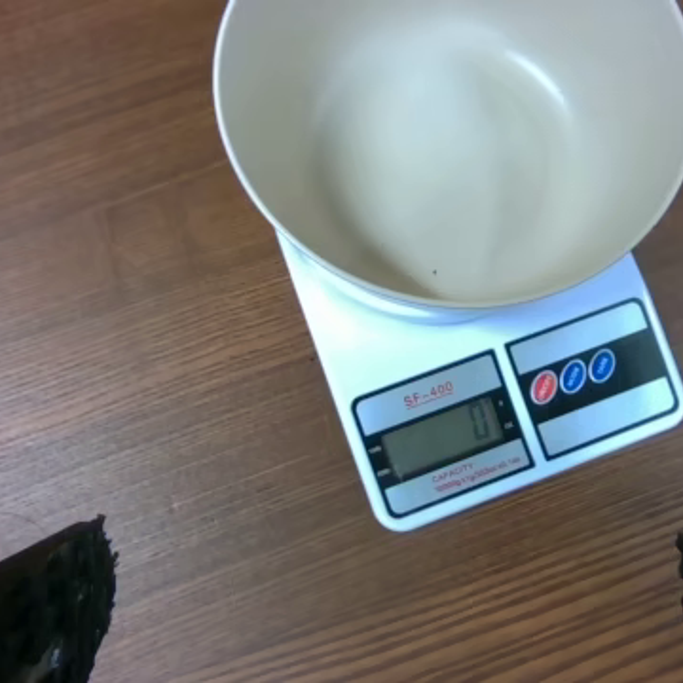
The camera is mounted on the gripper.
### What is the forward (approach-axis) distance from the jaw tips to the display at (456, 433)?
0.155 m

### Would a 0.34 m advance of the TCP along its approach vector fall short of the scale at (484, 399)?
no

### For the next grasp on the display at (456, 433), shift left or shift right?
right

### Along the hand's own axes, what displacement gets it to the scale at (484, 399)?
right by 0.032 m; down by 0.070 m; forward by 0.163 m

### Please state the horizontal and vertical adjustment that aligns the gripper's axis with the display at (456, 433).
right by 0.019 m; down by 0.083 m

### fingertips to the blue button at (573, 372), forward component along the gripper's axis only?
0.172 m

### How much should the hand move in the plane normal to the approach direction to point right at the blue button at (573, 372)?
right by 0.073 m; down by 0.062 m

